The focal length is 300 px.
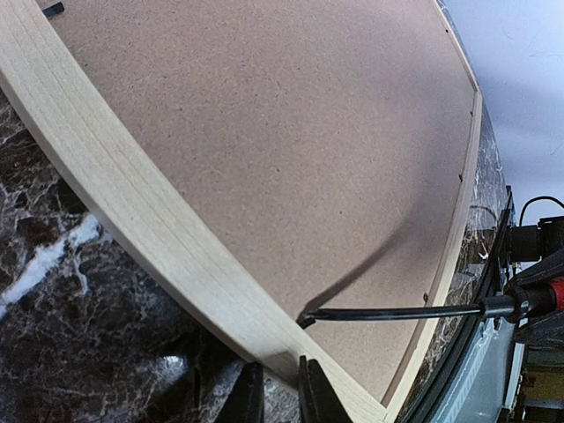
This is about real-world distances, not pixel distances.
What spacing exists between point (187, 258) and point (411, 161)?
14.8cm

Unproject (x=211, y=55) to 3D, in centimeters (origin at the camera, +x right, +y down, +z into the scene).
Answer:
(-2.2, -5.4, 9.3)

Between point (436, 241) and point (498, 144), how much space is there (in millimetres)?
538

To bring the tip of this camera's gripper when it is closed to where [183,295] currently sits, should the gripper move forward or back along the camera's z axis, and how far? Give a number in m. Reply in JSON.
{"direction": "back", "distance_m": 0.017}

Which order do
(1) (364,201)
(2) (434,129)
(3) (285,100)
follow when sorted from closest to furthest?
1. (3) (285,100)
2. (1) (364,201)
3. (2) (434,129)

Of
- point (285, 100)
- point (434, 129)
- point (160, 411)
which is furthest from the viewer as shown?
point (434, 129)

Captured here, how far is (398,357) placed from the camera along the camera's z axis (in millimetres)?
147

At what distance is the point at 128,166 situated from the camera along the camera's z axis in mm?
69

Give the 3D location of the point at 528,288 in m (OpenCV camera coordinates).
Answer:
(0.110, 0.033, 0.096)

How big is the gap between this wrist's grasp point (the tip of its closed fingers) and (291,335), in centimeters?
1.4

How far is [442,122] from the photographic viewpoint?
21.6 centimetres

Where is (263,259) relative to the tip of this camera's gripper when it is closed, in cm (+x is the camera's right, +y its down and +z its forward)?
(-0.6, -3.9, 0.6)

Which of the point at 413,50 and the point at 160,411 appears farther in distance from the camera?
the point at 413,50

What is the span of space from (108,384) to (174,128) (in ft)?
0.280

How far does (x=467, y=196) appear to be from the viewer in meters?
0.225

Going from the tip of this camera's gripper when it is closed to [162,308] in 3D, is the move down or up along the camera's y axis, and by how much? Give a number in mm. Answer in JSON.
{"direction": "up", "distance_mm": 22}

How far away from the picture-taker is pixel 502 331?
16.12 inches

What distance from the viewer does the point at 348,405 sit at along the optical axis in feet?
0.359

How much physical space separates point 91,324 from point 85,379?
19 millimetres

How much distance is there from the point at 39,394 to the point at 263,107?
0.126m

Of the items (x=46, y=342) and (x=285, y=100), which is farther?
(x=285, y=100)

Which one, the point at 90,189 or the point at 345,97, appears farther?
the point at 345,97

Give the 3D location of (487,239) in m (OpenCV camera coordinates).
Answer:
(0.296, 0.037, 0.346)

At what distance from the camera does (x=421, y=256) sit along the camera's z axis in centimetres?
16.5

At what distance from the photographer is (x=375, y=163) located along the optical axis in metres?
0.144

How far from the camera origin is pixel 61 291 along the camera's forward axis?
7.4 centimetres

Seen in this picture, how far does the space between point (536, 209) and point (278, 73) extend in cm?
72.4
